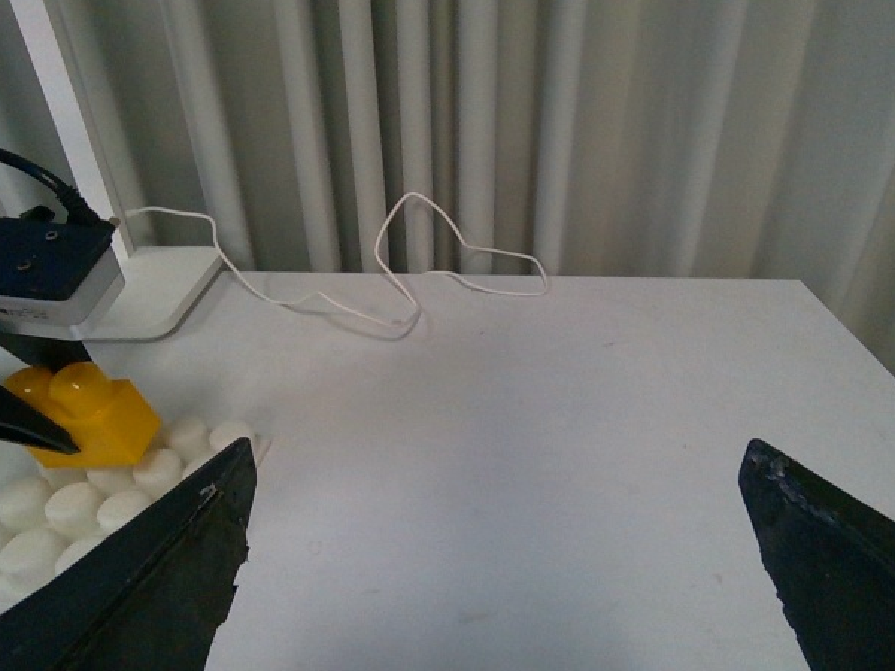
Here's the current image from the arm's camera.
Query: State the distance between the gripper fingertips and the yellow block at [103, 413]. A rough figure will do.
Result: about 269 mm
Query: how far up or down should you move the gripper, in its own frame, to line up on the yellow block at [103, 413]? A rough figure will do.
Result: 122 mm down
